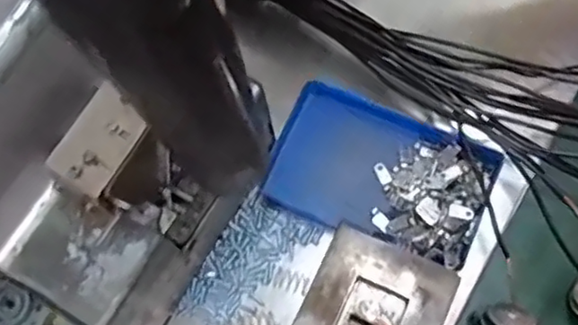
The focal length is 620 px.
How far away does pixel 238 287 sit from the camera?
0.317 m

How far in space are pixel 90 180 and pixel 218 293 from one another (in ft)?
0.352

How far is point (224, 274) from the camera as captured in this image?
319 mm

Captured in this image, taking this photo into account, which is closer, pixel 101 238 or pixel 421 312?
pixel 101 238

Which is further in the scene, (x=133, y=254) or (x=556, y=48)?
(x=556, y=48)

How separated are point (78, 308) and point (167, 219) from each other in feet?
0.158

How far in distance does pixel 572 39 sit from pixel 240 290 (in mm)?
259

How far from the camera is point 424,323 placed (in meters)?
0.283

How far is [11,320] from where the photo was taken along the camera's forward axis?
0.304 metres

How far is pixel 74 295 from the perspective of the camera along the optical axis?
0.803 ft

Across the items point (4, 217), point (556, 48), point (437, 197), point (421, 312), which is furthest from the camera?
point (556, 48)

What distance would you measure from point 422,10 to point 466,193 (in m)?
0.150

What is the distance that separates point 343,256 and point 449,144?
0.278ft

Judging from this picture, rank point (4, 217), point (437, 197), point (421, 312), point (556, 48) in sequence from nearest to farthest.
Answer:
point (4, 217), point (421, 312), point (437, 197), point (556, 48)

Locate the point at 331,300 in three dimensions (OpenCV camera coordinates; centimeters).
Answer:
(2.0, 6.5, 28.9)

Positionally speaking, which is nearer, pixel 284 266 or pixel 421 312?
pixel 421 312

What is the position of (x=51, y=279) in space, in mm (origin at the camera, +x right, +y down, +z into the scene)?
(-94, 47, 248)

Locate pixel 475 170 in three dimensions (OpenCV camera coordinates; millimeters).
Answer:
(97, 4, 319)

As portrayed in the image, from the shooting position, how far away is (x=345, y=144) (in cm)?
33.8

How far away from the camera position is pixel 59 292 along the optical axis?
246 millimetres

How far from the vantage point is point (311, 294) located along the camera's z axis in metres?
0.289

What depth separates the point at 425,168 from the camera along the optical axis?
1.065ft

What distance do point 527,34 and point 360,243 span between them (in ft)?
0.647
